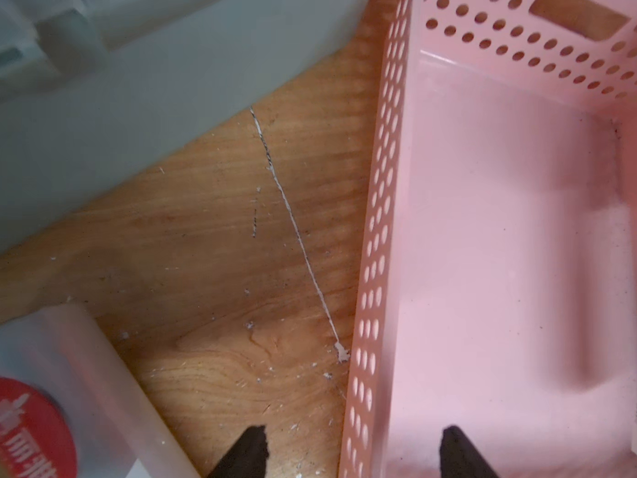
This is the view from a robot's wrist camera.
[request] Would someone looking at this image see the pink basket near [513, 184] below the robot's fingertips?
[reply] No.
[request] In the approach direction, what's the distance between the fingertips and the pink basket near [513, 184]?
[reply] The pink basket is 17.4 cm ahead.
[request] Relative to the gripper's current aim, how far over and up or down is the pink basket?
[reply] Shift 12.6 cm to the right and 3.4 cm up.
